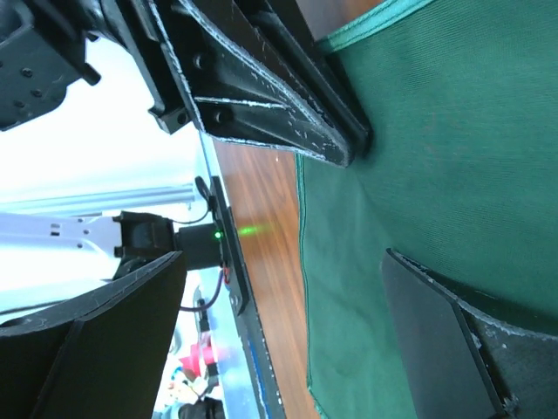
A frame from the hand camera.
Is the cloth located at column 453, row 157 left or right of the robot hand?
right
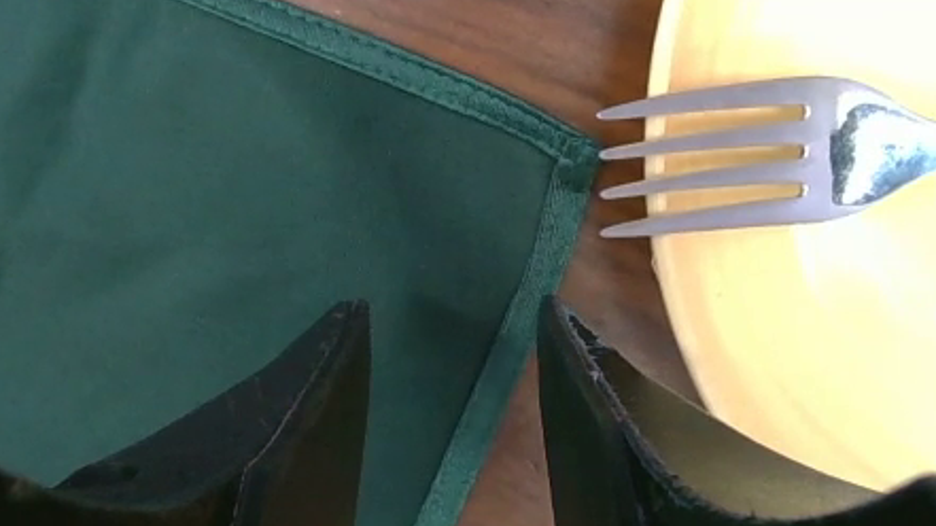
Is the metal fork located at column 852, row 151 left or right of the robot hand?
right
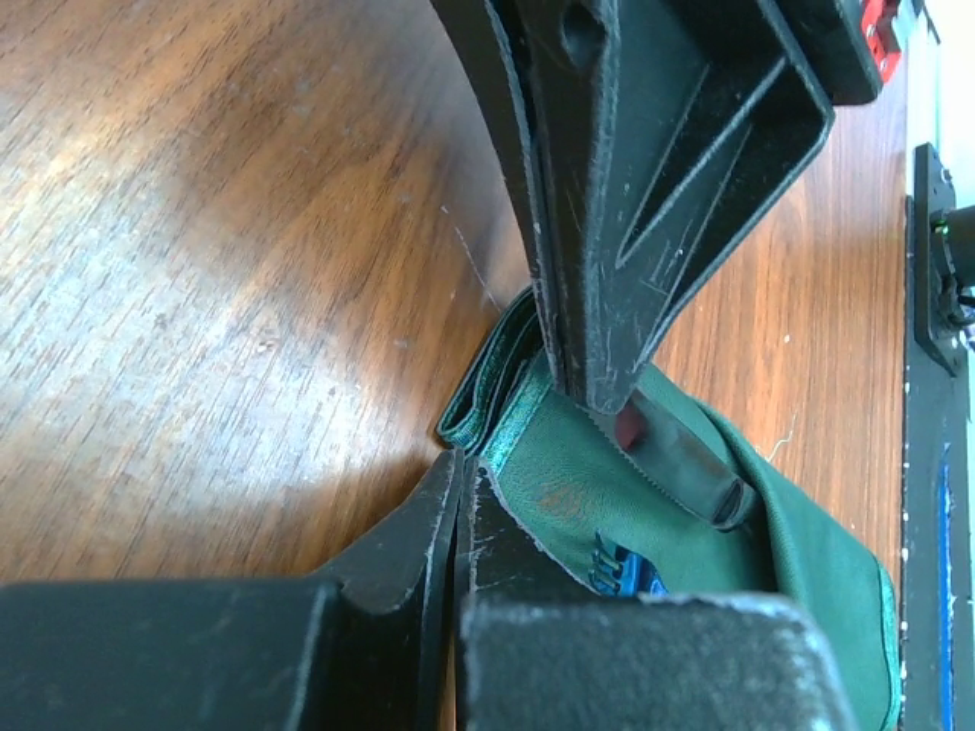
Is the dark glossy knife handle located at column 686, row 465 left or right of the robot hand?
right
